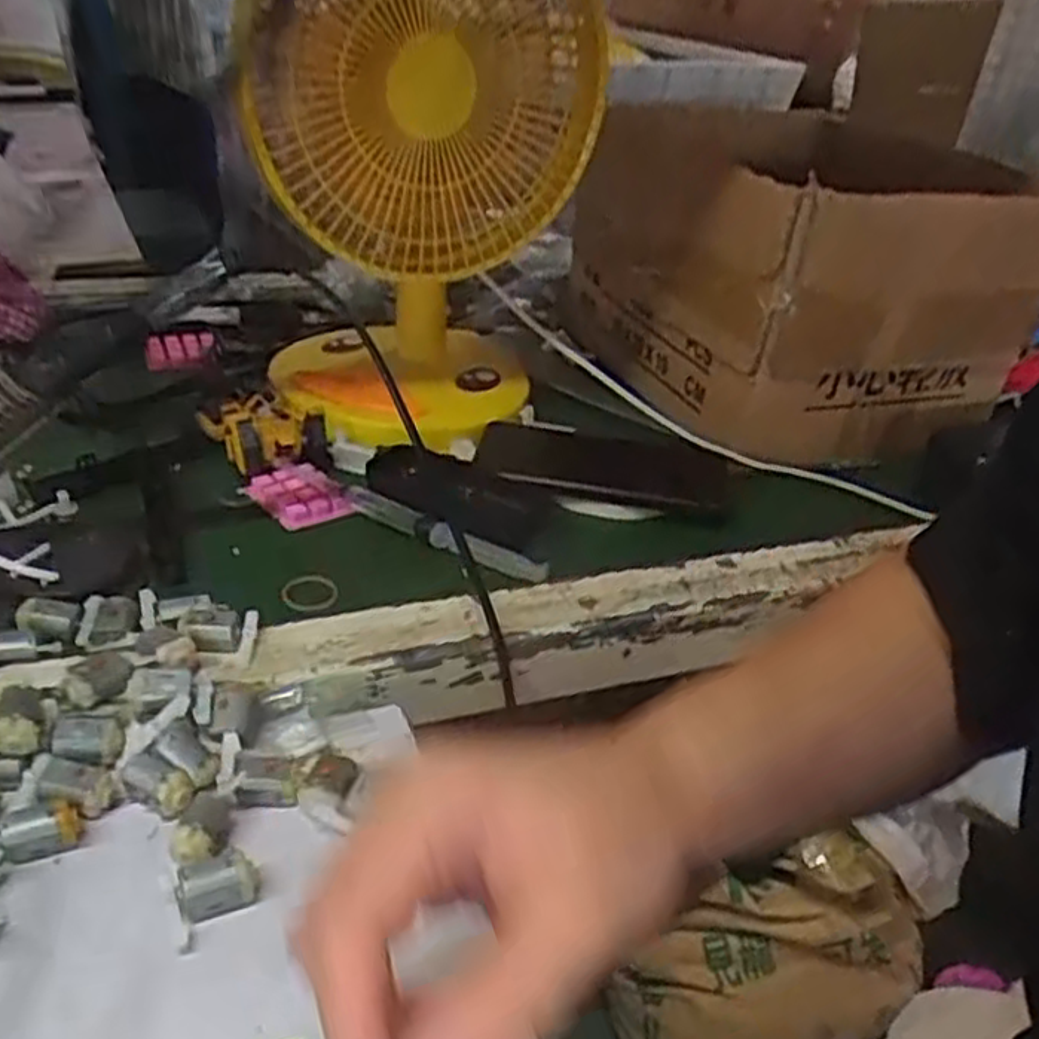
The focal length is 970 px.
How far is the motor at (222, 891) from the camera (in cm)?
36.5
